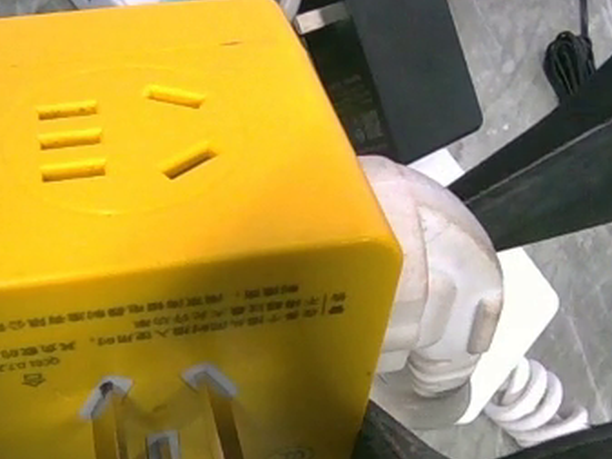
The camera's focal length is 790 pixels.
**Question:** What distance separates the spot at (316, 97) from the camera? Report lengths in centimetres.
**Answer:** 10.7 centimeters.

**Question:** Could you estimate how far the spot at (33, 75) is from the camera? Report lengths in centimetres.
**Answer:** 10.5 centimeters.

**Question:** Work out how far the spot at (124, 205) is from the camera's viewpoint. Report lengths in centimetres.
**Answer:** 8.9 centimeters.

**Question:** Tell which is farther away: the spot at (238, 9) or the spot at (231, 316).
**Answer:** The spot at (238, 9).

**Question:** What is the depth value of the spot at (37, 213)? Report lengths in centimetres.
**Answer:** 8.7 centimeters.

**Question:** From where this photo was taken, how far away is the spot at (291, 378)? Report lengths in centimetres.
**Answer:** 10.3 centimeters.

